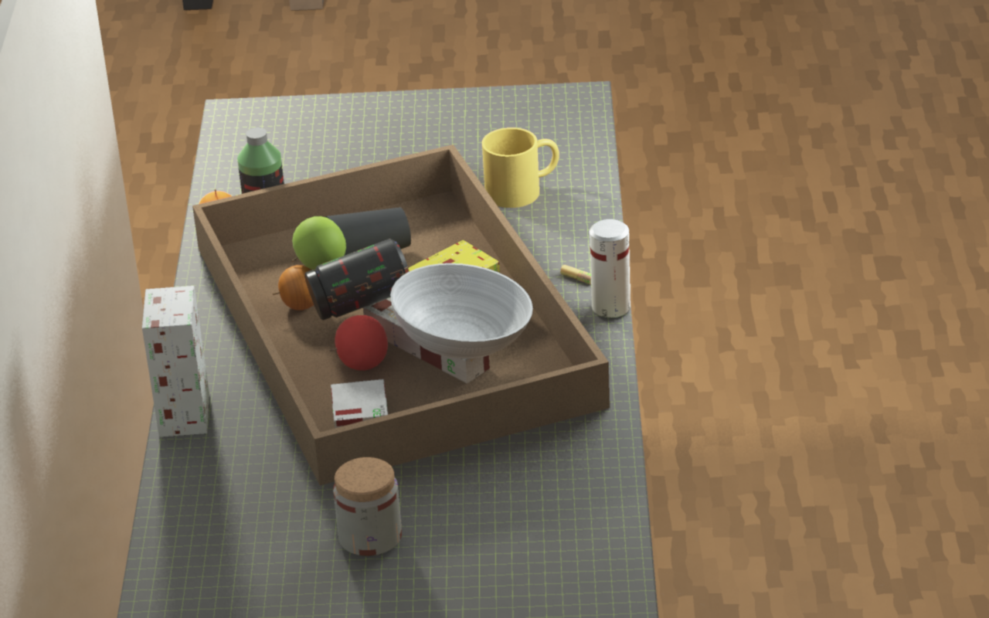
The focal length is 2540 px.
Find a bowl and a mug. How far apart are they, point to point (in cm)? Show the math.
Bowl: pixel (460, 309), depth ≈ 344.8 cm
Mug: pixel (514, 166), depth ≈ 371.6 cm
Gap across the image ≈ 22.2 cm
Depth gap = 371.6 - 344.8 = 26.8 cm
Total distance = √(gap across the image² + depth gap²) = √(22.2² + 26.8²) = 34.8 cm
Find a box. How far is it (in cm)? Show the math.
Pixel: (358, 402)
Edges: (333, 406), (386, 401)
Size in pixels = √((386 - 333)² + (406 - 401)²) = 53 px
Real size ≈ 7.0 cm
Depth = focal length · real size / size in pixels = 2540 · 7.0 / 53 = 335.5 cm
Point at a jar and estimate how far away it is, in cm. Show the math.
Pixel: (356, 279)
Edges: (311, 297), (405, 262)
Size in pixels = √((405 - 311)² + (297 - 262)²) = 100 px
Real size ≈ 13.5 cm
Depth = focal length · real size / size in pixels = 2540 · 13.5 / 100 = 342.9 cm
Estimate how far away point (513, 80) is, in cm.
527.7
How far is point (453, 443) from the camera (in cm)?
328.2
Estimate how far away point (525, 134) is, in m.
3.764
